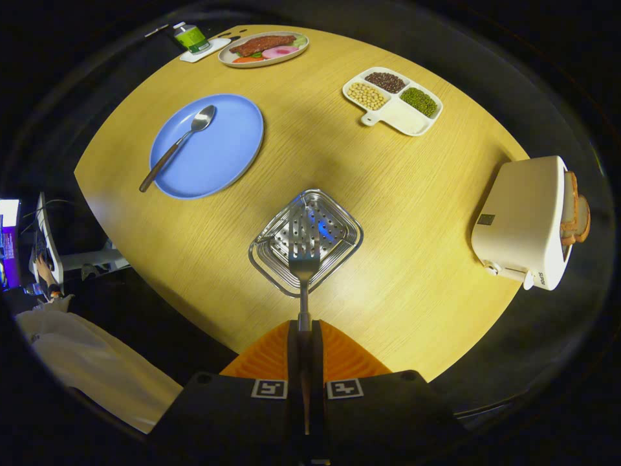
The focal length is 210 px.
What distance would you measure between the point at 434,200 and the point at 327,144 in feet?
0.614

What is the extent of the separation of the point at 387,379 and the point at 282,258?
22.0 centimetres

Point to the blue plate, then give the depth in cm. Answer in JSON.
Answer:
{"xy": [224, 149], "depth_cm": 28.3}

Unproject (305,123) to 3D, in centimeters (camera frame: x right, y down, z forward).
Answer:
(-0.8, -19.5, 28.7)

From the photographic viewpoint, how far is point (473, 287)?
0.285 metres

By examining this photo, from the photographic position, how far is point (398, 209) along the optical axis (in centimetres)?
28.5

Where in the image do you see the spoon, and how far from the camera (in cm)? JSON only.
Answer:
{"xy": [179, 142], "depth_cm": 26.7}

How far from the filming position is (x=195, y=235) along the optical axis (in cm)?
29.0

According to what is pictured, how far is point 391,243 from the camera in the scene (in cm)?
28.6

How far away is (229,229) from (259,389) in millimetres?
263

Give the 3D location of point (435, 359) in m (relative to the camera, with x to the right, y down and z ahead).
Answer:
(0.249, 0.281, 0.289)

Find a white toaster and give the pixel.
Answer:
[525, 220]

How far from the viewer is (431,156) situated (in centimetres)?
28.1

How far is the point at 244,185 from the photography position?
28.8 cm

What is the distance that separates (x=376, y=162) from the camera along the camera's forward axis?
0.934 feet

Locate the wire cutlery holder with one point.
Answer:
(276,255)

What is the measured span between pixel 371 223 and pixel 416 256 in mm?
90

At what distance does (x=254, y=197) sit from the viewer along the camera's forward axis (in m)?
0.289

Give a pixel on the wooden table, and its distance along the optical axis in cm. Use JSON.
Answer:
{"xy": [405, 194], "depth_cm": 28.4}

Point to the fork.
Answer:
(303, 259)
